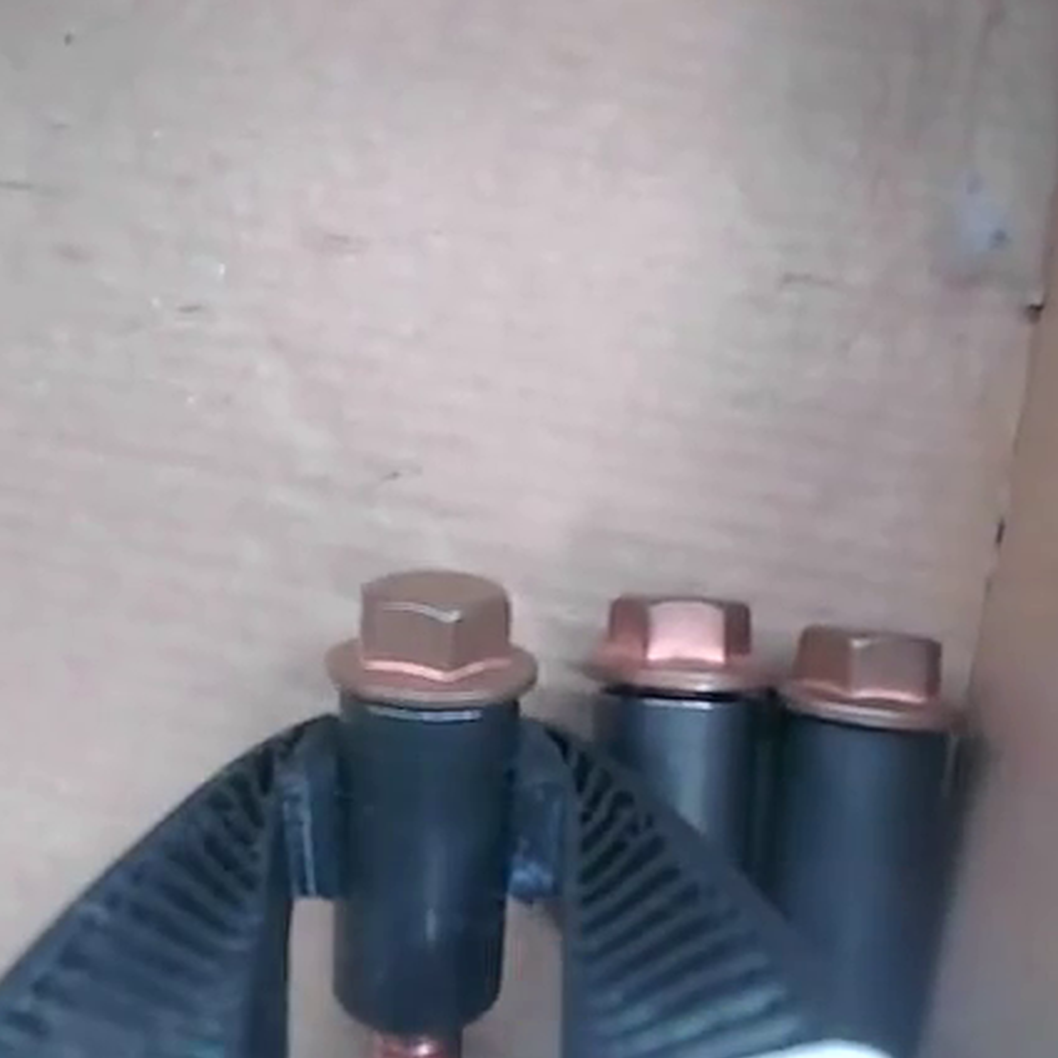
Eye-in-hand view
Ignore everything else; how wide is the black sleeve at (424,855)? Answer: About 1.8 centimetres
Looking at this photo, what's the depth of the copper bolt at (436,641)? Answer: About 11.2 centimetres
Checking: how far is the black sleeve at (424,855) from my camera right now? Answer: About 11.4 centimetres
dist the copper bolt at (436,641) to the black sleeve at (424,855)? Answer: About 2.2 centimetres
